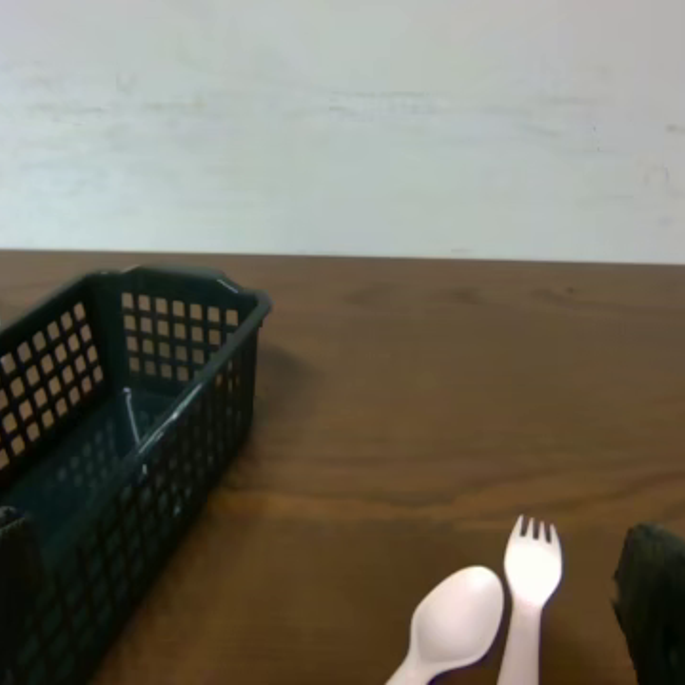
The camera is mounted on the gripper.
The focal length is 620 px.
- Check whether the white spoon sits less than 100 millimetres away from the jaw tips. (Y/N)
- N
- Q: how far are the fingertips from the fork? Roughly is fine. Spell it out.
- two hundred thirty-seven millimetres
- In the photo, does the black basket seen at 77,421 appear to the left of the hand? (Y/N)
- Y
- How far must the jaws travel forward to reach the level of the black basket seen at 77,421? Roughly is fine. Spell it out.
- two hundred fifty-five millimetres
